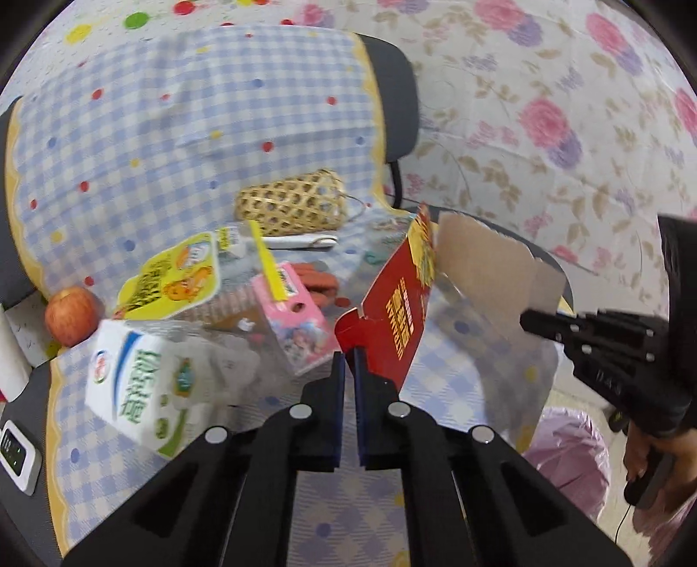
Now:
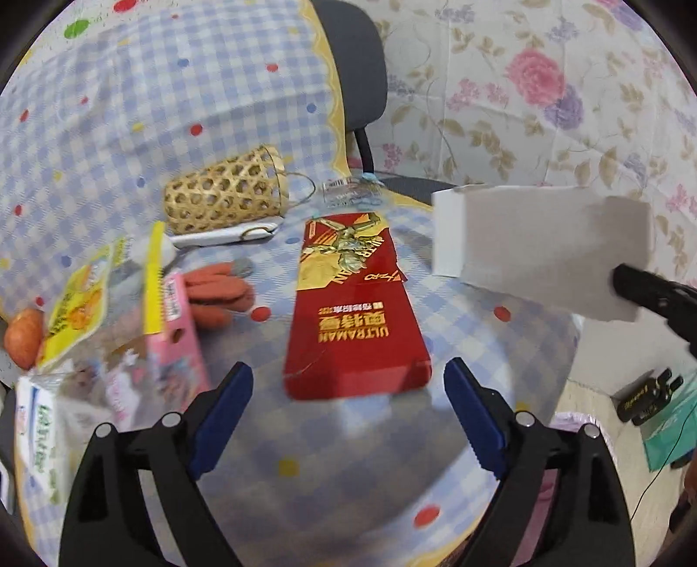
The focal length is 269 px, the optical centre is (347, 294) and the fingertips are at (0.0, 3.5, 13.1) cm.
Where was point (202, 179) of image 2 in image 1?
[276, 190]
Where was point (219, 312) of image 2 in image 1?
[319, 297]
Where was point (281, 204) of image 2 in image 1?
[339, 221]
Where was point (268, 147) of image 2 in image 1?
[330, 171]
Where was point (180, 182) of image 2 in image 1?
[255, 191]
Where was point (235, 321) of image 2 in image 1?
[323, 306]
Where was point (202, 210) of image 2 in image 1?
[275, 217]
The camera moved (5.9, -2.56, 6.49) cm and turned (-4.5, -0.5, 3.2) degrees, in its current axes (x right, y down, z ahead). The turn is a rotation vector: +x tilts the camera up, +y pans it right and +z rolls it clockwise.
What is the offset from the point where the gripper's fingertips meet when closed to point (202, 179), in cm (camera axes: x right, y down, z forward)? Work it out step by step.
Match in image 1: (276, 190)
Lens distortion: too large to triangulate
Depth ≈ 23.1 cm
Right of the camera ≈ -15.1 cm
Down from the camera ≈ -11.9 cm
From the fingertips = (right, down, depth) - fingertips = (-15.1, -11.9, 23.1) - (0.0, 3.5, 13.1) = (-15.1, -15.4, 10.0) cm
Is that point where the fingertips would close? no
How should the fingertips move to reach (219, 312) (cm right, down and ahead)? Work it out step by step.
Match in image 1: (319, 297)
Lens distortion: too large to triangulate
Depth ≈ 15.3 cm
Right of the camera ≈ -8.0 cm
Down from the camera ≈ 1.2 cm
From the fingertips = (right, down, depth) - fingertips = (-8.0, 1.2, 15.3) - (0.0, 3.5, 13.1) = (-8.0, -2.3, 2.2) cm
Is that point where the fingertips would close? no
